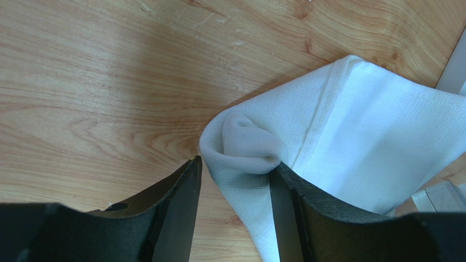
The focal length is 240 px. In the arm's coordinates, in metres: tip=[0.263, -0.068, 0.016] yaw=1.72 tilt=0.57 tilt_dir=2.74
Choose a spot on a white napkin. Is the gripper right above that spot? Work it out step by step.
White napkin: at (363, 129)
Spot straight below the gripper: (235, 162)
Offset right in the picture: about 0.111 m
Offset up in the picture: about 0.006 m
Picture right, in the arm's axes = (cos(yaw), sin(yaw)) = (cos(1.72), sin(1.72)) = (-0.149, 0.989)
Picture up, in the arm's axes = (-sin(yaw), cos(yaw)) = (-0.989, -0.149)
Move = offset right * picture right + offset up * picture up = 0.111 * (-0.149, 0.989) + 0.006 * (-0.989, -0.149) = (-0.022, 0.109) m
Target = tip + move = (0.263, -0.068) + (-0.022, 0.109) = (0.241, 0.041) m
Distance to move = sqrt((-0.022)^2 + 0.109^2) = 0.111 m
Lined up (within 0.02 m)? 0.111 >= 0.02, so no
